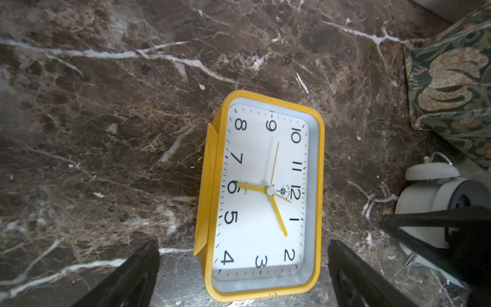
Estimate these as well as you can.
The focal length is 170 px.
Where does the yellow rectangular clock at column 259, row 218 sit laterally compared with the fingertips (cm)?
right 1.4 centimetres
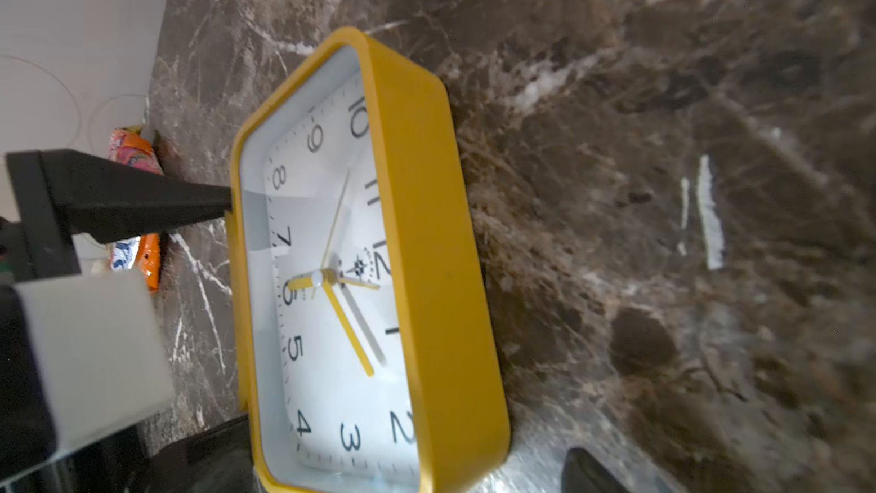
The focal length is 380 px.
Where does the yellow alarm clock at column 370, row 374 sit laterally compared with the fingertips (cm)?
left 1.2 centimetres
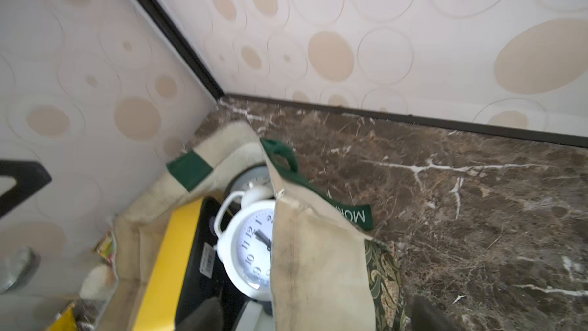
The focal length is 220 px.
Where does the white twin-bell alarm clock sit laterally compared with the fingertips (cm)?
left 6.9 centimetres
